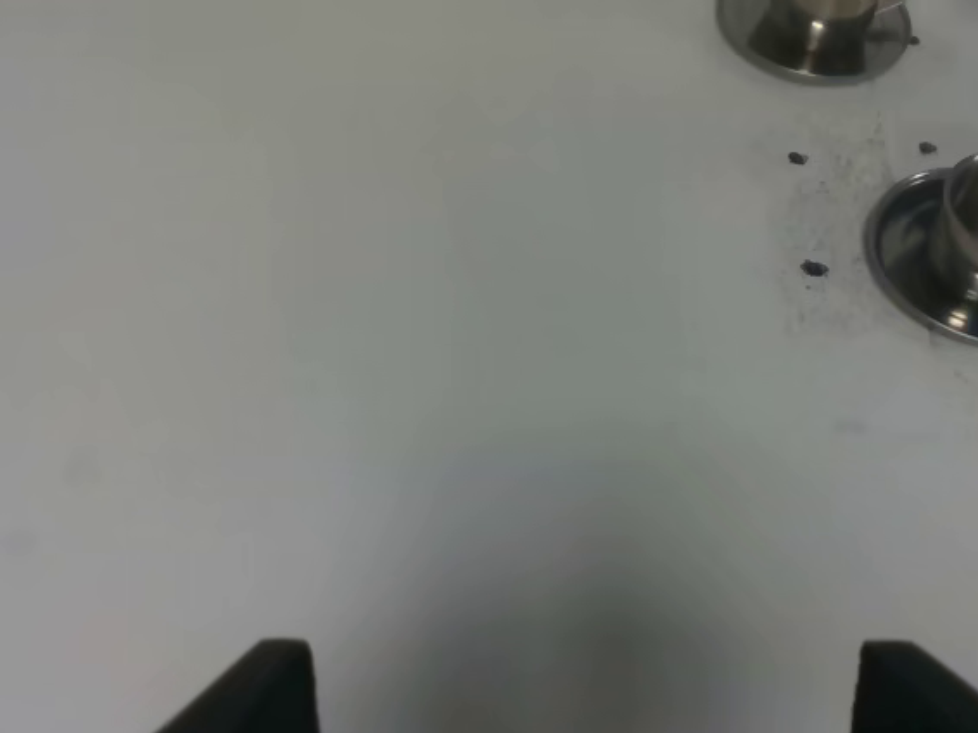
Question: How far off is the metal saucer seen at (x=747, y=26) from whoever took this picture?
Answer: around 50.4 centimetres

